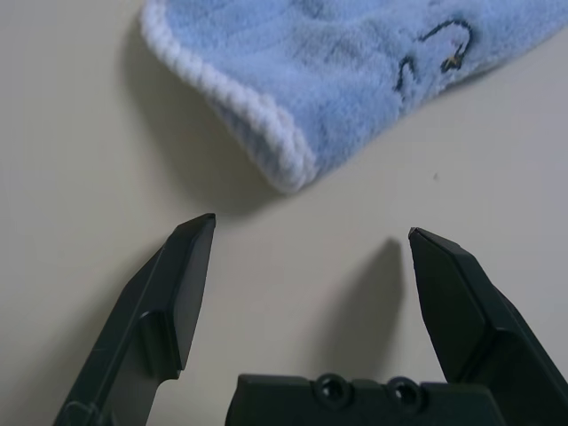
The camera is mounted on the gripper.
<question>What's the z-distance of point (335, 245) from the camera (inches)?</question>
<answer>5.3 in</answer>
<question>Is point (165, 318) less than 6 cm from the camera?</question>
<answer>No</answer>
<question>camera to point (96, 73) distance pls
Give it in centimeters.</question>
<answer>13.5 cm</answer>
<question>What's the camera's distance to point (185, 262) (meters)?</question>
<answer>0.092 m</answer>
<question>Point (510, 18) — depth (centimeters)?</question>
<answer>14.0 cm</answer>
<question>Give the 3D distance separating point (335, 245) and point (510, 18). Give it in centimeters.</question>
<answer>11.5 cm</answer>
